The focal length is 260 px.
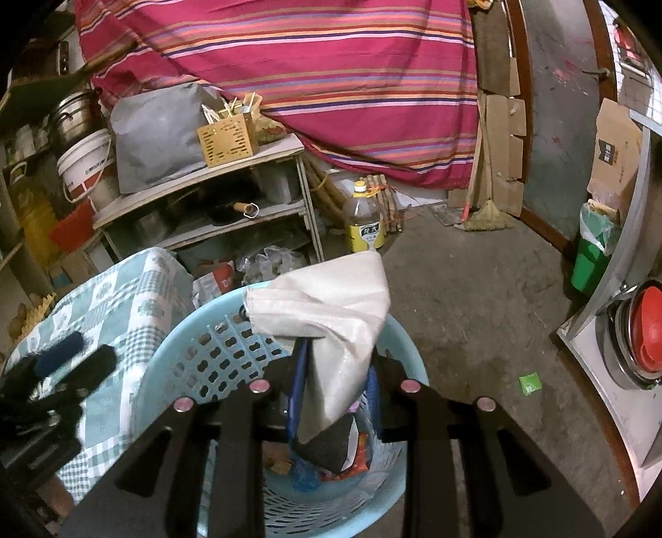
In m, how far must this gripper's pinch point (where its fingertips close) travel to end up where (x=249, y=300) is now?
0.05

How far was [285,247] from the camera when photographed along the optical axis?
970 mm

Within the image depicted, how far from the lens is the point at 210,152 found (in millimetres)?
624

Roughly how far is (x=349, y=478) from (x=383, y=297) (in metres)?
0.29

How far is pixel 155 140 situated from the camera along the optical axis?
58.4 centimetres

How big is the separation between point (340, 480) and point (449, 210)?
141.6 cm

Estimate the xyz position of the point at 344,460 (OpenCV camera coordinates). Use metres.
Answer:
(0.016, 0.241, 0.260)

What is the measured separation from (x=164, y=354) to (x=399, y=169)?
1.20 meters

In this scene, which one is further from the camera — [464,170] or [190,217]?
[464,170]

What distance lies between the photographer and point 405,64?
801 mm

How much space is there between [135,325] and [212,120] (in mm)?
645

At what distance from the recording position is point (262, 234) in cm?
100.2

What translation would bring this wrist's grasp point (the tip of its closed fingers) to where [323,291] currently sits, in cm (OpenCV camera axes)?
(-0.5, -2.6, 0.2)

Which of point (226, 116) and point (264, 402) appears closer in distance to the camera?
point (264, 402)

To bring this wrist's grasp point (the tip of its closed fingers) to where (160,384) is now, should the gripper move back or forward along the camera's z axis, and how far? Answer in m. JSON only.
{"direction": "forward", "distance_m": 0.056}

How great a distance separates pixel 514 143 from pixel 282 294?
1.51 m

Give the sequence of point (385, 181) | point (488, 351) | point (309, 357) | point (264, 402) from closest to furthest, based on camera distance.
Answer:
1. point (264, 402)
2. point (309, 357)
3. point (488, 351)
4. point (385, 181)

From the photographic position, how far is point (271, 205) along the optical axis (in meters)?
0.80

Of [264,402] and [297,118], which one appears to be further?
[297,118]

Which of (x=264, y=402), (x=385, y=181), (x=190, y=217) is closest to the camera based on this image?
(x=264, y=402)

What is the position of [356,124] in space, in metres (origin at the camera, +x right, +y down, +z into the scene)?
(0.103, -0.620, 0.942)

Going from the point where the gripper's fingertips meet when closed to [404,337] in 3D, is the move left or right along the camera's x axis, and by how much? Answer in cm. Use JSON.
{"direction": "right", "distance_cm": 5.6}

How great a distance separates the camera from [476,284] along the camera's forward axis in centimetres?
89.1

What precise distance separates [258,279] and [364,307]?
0.90m

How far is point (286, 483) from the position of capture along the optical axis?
0.25m

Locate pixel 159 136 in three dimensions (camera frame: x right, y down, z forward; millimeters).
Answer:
(-541, -424, 578)

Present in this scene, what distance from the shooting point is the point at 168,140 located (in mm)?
594
